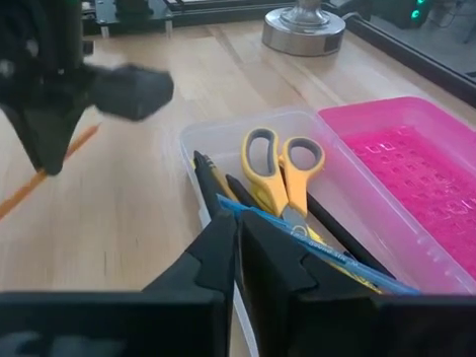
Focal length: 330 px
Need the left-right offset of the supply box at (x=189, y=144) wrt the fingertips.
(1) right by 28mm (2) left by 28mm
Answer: (2) left by 28mm
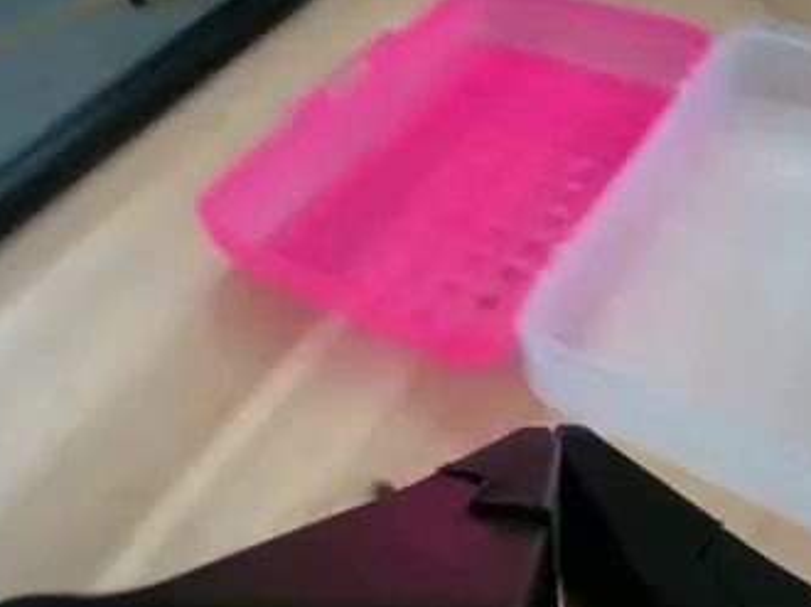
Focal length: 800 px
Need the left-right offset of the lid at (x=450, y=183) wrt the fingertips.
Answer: left by 14mm
